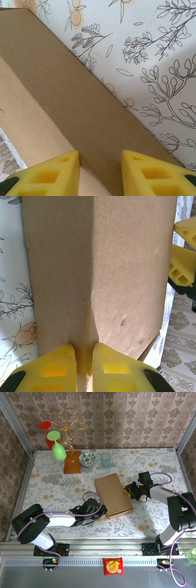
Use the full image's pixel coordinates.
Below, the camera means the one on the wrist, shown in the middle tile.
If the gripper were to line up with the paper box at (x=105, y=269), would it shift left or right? I'm going with right.
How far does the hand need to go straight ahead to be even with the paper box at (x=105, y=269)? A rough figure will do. 11 millimetres ahead.
